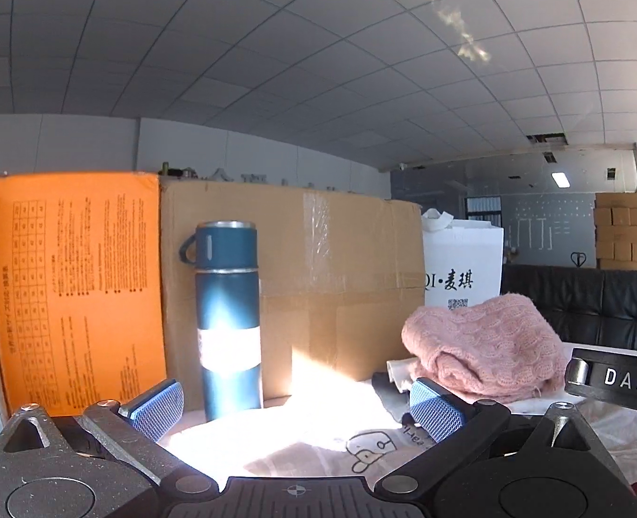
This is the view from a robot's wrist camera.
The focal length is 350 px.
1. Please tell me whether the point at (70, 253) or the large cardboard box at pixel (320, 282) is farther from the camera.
large cardboard box at pixel (320, 282)
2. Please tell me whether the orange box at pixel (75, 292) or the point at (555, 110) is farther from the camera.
point at (555, 110)
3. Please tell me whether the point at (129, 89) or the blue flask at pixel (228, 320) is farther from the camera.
point at (129, 89)
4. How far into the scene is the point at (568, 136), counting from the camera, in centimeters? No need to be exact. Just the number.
360
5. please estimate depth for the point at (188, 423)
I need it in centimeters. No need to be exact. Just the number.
34
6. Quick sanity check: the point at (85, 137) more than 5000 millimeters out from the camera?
no
